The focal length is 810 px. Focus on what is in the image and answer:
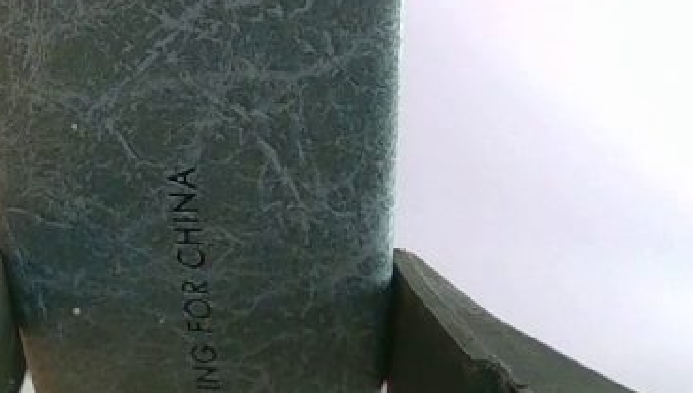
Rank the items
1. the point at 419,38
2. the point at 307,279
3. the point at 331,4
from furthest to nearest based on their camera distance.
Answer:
the point at 419,38 > the point at 307,279 > the point at 331,4

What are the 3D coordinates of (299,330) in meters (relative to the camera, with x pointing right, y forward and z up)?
(-0.008, 0.132, -0.021)

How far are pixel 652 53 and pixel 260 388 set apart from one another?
821 millimetres

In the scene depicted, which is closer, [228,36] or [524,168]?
[228,36]

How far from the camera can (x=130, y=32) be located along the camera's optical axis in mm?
103

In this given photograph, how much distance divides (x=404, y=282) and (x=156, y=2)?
0.058m

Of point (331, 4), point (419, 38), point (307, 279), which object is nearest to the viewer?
point (331, 4)

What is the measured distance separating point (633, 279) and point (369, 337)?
810mm

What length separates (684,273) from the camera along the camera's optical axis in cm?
89.9

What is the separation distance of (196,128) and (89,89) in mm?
16

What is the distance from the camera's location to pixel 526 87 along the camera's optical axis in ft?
2.801

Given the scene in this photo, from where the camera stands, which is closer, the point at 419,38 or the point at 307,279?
the point at 307,279

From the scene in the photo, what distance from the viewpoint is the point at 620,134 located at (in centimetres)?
87.4

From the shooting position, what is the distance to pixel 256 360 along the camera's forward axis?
134 millimetres

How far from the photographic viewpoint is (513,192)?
0.859 meters

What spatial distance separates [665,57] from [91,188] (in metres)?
0.851

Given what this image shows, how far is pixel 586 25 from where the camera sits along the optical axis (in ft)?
2.822

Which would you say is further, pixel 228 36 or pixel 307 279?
pixel 307 279

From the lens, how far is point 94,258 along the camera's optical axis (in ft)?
0.401

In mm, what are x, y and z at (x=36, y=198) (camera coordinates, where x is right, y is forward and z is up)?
(-46, 117, 0)

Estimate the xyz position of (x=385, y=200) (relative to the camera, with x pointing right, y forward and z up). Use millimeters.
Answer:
(5, 121, 0)

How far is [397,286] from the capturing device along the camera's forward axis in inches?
5.30
